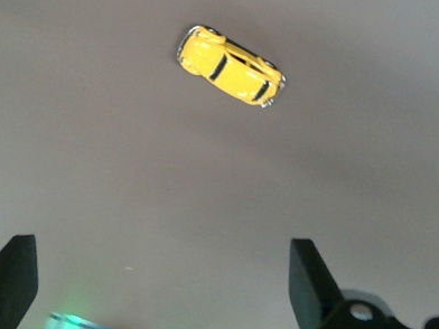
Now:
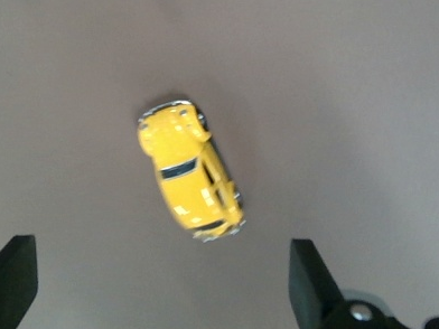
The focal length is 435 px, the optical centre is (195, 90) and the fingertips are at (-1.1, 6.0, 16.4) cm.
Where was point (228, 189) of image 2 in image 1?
[259, 62]
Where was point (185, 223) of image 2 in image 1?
[249, 101]
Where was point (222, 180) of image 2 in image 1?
[250, 58]
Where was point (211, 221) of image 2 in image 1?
[260, 86]
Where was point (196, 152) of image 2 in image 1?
[222, 50]
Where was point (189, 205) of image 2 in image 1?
[244, 86]
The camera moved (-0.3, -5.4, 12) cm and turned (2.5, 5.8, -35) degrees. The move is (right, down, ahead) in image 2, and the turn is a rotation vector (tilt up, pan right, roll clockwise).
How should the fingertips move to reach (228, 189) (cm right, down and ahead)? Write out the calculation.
In image 1: (259, 62)
Lens distortion: small
Without the rotation = (259, 62) rotated by (-2.5, -5.8, 35) degrees = (216, 108)
Shift in y = 108 - 189 = -81 px
Pixels from centre = 108 - 90 = 18 px
Depth = (focal length · move down - pixels from centre · move ahead) / shift = (435 · (-5.4) - 18 · 12) / (-81) = (-2349 - 216) / (-81) = -2565 / (-81) = 31.7 cm
Right of the camera = (x - centre x) · depth / focal length = (228 - 195) · 31.7 / 435 = 2.4 cm
Down from the camera = (y - centre y) · depth / focal length = (189 - 90) · 31.7 / 435 = 7.2 cm
From the fingertips = (right, down, depth) - fingertips = (2.4, 7.2, 31.7) - (-1.1, 6.0, 16.4) = (3.5, 1.2, 15.3) cm
Would the fingertips close on that exact spot? no
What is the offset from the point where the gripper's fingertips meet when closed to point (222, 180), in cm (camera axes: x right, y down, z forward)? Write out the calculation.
In image 1: (250, 58)
Lens distortion: small
Without the rotation = (250, 58) rotated by (-2.5, -5.8, 35) degrees = (211, 100)
Shift in y = 100 - 180 = -80 px
Pixels from centre = 100 - 90 = 10 px
Depth = (focal length · move down - pixels from centre · move ahead) / shift = (435 · (-5.4) - 10 · 12) / (-80) = (-2349 - 120) / (-80) = -2469 / (-80) = 30.9 cm
Right of the camera = (x - centre x) · depth / focal length = (222 - 195) · 30.9 / 435 = 1.9 cm
Down from the camera = (y - centre y) · depth / focal length = (180 - 90) · 30.9 / 435 = 6.4 cm
From the fingertips = (right, down, depth) - fingertips = (1.9, 6.4, 30.9) - (-1.1, 6.0, 16.4) = (3.0, 0.4, 14.5) cm
Would the fingertips close on that exact spot? no
